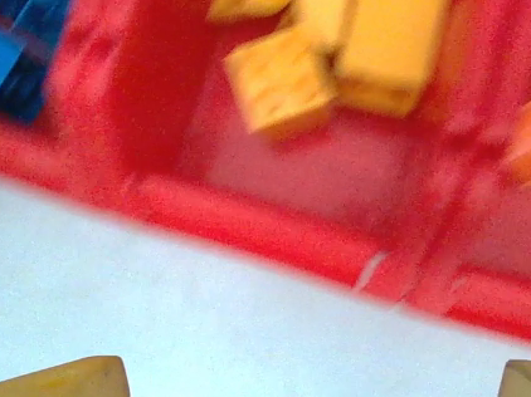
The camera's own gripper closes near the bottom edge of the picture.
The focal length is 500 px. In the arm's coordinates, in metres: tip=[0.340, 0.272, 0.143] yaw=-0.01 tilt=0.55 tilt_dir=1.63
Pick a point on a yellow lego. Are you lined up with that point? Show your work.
Yellow lego: pixel (384, 64)
Spot straight below the gripper: (326, 306)
Error right in the picture ≈ 0.021 m
Error up in the picture ≈ 0.091 m
Picture right, in the arm's axes = (cos(yaw), sin(yaw)) = (cos(-0.01), sin(-0.01)) = (1.000, -0.010)
Picture up, in the arm's axes = (-sin(yaw), cos(yaw)) = (0.010, 1.000)
Move = error right × picture right + error up × picture up = 0.021 × (1.000, -0.010) + 0.091 × (0.010, 1.000) = (0.022, 0.091) m
Target = tip + move = (0.340, 0.272) + (0.022, 0.091) = (0.362, 0.363) m
Distance to move = √(0.022² + 0.091²) = 0.094 m
Lined up (within 0.02 m)? 0.094 ≥ 0.02, so no
